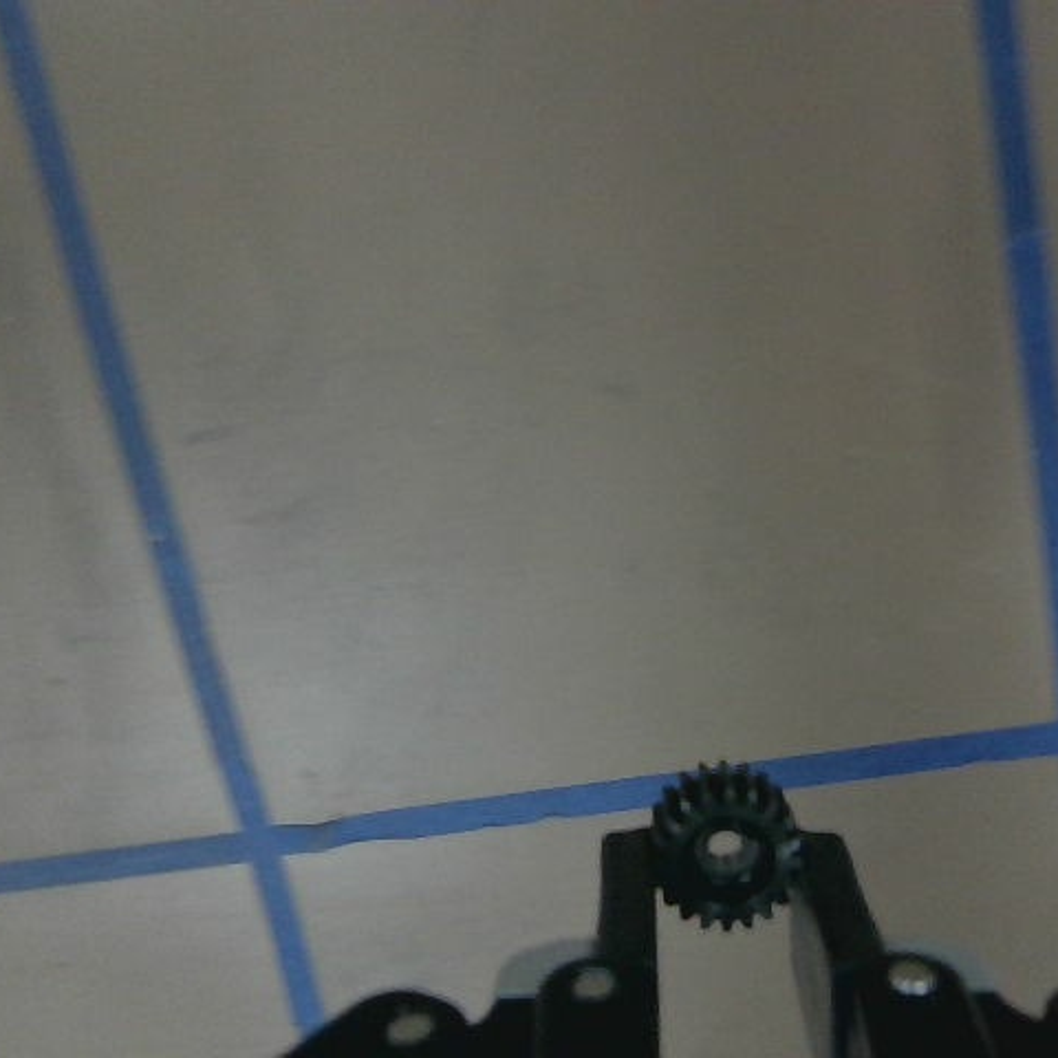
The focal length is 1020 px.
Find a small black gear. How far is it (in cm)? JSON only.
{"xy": [721, 825], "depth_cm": 15.1}
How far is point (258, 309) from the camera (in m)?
0.260
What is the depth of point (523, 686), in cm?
28.5
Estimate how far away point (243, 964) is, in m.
0.311
